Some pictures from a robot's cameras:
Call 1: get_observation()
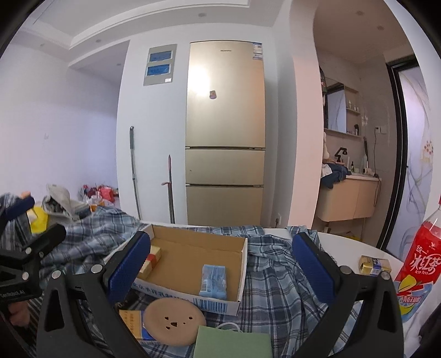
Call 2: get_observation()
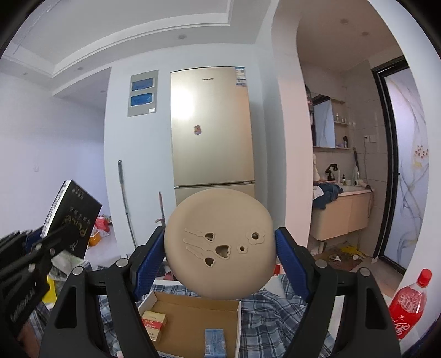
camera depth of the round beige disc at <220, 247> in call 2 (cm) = 10
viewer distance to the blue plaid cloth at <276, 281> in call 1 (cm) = 26
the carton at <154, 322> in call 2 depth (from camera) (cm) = 27
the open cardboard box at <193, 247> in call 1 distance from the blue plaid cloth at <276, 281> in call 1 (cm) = 20
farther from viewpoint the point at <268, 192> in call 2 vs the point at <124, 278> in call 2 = point at <268, 192> in call 2
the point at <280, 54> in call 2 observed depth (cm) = 103
